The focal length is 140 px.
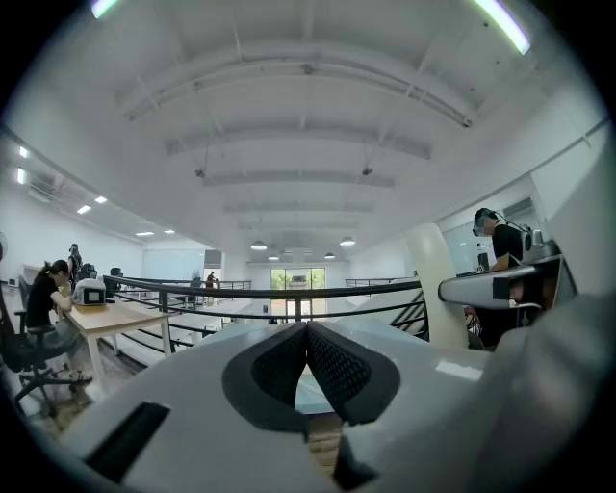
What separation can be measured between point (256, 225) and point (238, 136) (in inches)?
152.13

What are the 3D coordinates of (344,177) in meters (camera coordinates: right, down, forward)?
(1.015, -1.987, 3.852)

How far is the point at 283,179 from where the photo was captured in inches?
147.66

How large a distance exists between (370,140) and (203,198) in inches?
193.98

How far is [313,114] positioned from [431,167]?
10.831 ft

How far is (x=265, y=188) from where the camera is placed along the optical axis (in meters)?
4.211

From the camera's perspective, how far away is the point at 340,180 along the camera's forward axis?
3858 mm

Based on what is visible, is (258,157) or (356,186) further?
(356,186)

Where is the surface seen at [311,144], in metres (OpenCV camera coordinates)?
(0.062, -2.226, 2.778)

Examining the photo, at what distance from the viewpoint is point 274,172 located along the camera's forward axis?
371.1 centimetres

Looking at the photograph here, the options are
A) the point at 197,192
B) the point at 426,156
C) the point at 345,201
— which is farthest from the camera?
the point at 345,201

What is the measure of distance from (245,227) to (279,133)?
424.8 centimetres

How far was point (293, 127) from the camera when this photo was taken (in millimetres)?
2337

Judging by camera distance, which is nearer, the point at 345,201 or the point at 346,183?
the point at 346,183

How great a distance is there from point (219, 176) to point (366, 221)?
5.797m

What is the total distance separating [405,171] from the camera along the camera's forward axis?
336.8 centimetres

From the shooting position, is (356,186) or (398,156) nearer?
(398,156)

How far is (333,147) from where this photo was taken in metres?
2.847

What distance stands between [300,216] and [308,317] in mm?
4839

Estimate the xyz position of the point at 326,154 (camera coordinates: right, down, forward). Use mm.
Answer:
(428, -2175, 3056)

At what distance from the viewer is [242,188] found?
13.430ft

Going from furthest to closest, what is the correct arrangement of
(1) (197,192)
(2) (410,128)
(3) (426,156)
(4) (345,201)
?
1. (4) (345,201)
2. (1) (197,192)
3. (3) (426,156)
4. (2) (410,128)

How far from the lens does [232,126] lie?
2.114 meters
